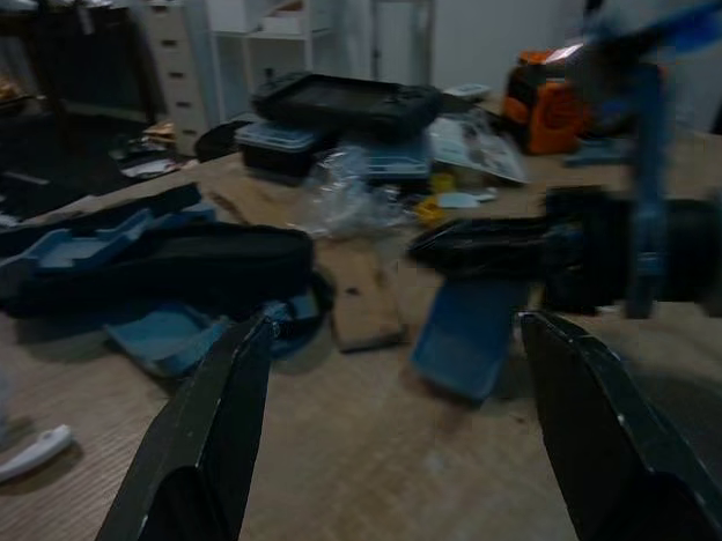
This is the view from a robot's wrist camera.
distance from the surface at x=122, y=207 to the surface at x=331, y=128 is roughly 22 centimeters
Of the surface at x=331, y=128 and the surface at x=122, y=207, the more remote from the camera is the surface at x=331, y=128.
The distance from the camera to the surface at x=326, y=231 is 39 centimeters.
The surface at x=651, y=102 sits 21 centimeters from the camera.
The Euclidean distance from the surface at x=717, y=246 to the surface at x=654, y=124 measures 6 centimeters.
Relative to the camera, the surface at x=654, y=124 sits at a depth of 21 centimeters.
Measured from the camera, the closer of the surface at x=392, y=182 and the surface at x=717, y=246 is the surface at x=717, y=246.
